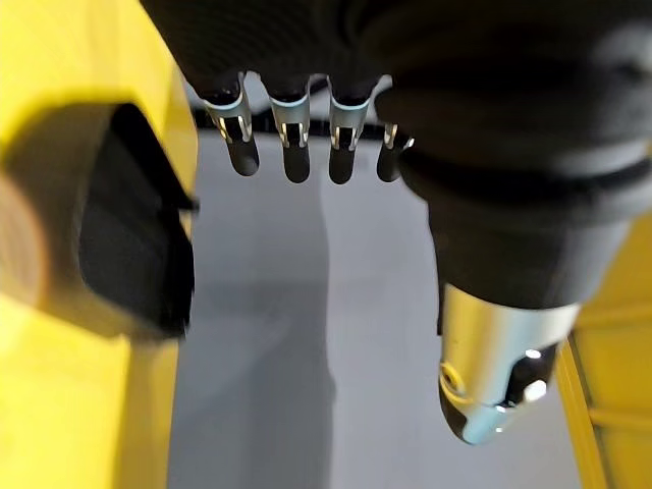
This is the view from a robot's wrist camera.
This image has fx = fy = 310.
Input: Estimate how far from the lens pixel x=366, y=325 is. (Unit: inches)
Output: 31.3 inches.
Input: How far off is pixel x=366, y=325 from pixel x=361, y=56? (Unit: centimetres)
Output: 77.2 centimetres.
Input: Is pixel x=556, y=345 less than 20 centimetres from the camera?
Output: Yes.
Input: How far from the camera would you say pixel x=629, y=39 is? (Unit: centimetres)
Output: 4.4 centimetres.
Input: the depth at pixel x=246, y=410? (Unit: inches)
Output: 25.5 inches.
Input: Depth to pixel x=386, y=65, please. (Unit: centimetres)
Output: 6.1 centimetres.
